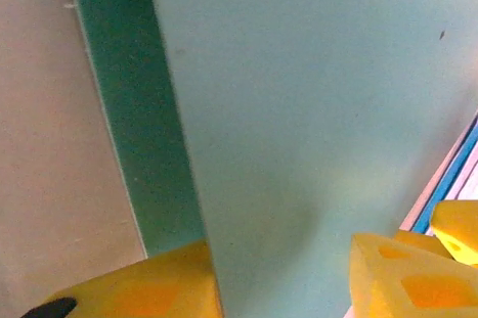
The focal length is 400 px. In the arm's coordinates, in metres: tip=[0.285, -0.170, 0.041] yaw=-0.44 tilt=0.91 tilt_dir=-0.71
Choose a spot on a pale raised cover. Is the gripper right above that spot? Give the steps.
Pale raised cover: pixel (347, 43)
Spot straight below the gripper: (268, 235)
Gap right in the picture ≈ 0.037 m
Gap up in the picture ≈ 0.035 m
Picture right, in the arm's axes = (cos(yaw), sin(yaw)) = (cos(-0.44), sin(-0.44)) = (0.905, -0.426)
Picture up, in the arm's axes = (-sin(yaw), cos(yaw)) = (0.426, 0.905)
Move = gap right · picture right + gap up · picture up = 0.037 · (0.905, -0.426) + 0.035 · (0.426, 0.905) = (0.048, 0.016) m
Target = tip + move = (0.285, -0.170) + (0.048, 0.016) = (0.333, -0.154) m
Distance to move = √(0.048² + 0.016²) = 0.051 m
Lined up (within 0.02 m)? 0.051 ≥ 0.02, so no
